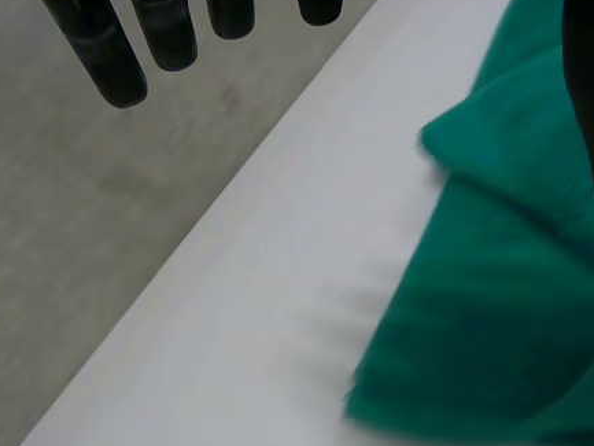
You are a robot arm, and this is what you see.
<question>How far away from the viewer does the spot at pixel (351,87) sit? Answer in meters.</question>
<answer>0.630 m</answer>
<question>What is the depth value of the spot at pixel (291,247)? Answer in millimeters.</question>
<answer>449 mm</answer>
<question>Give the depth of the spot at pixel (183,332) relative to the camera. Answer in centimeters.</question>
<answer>48.7 cm</answer>
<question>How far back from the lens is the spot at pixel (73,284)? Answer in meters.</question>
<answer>0.653 m</answer>
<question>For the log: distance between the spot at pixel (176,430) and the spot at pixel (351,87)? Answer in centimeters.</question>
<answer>42.1 cm</answer>
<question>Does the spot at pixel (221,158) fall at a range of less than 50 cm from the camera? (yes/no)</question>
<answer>no</answer>
